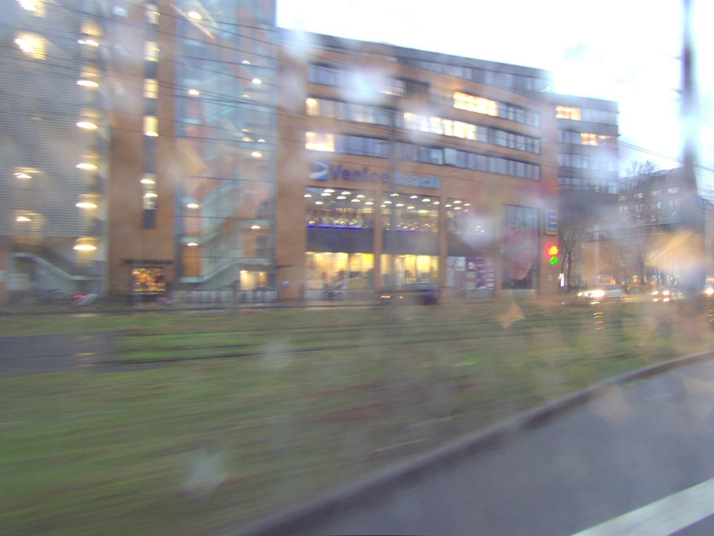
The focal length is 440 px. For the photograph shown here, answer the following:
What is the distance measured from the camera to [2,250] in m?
31.8

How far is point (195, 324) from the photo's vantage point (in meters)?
15.2

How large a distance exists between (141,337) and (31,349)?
2.62 meters

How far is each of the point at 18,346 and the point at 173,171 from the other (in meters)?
32.2

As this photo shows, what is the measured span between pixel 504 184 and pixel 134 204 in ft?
126

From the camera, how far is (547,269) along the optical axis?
53962 millimetres

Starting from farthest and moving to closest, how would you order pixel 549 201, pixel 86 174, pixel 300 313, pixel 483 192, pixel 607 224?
pixel 549 201, pixel 483 192, pixel 607 224, pixel 86 174, pixel 300 313

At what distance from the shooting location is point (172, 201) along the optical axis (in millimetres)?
39525

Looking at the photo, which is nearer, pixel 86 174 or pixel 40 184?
pixel 40 184

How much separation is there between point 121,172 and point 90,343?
106 ft

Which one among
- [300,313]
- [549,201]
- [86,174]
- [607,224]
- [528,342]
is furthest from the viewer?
[549,201]

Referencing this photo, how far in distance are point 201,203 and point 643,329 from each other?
3455cm

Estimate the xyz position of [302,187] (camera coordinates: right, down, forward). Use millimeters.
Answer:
(-5103, -7301, 42102)

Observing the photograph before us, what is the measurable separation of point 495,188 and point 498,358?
149ft

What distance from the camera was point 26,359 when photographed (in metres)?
8.90

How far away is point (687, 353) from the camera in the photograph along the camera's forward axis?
7.85m

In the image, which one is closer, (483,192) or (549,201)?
(483,192)

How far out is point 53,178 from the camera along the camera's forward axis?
34.0 metres

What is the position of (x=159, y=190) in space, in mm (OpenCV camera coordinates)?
(-17157, -6451, 39264)

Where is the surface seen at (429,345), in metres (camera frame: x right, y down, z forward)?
(1.66, 1.70, 9.99)

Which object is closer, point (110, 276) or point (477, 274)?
point (110, 276)

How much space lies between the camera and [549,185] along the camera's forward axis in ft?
178

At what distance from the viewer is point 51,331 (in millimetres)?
13070
